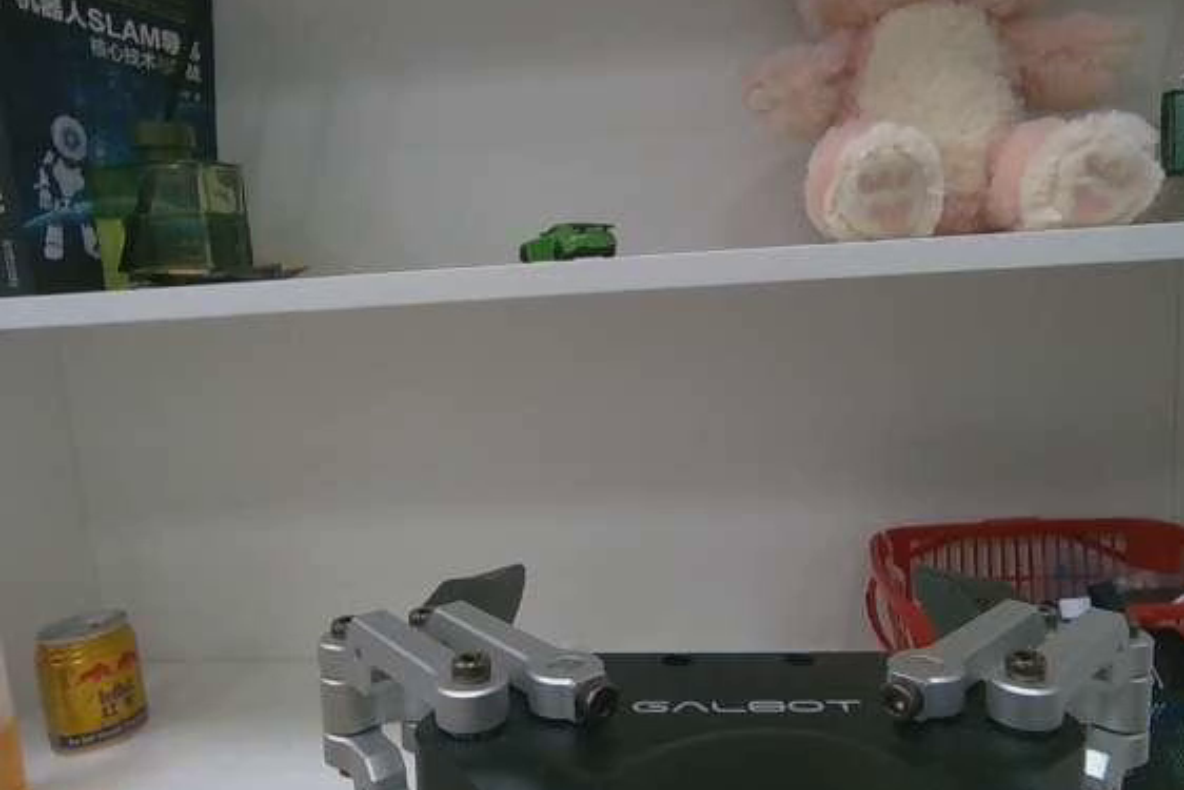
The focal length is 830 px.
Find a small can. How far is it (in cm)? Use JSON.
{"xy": [91, 679], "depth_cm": 61.8}
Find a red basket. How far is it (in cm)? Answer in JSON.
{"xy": [1050, 559], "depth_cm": 66.9}
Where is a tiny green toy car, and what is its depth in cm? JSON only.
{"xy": [574, 241], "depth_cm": 50.3}
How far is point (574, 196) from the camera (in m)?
0.673
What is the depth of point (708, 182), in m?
0.661
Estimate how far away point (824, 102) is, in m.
0.525
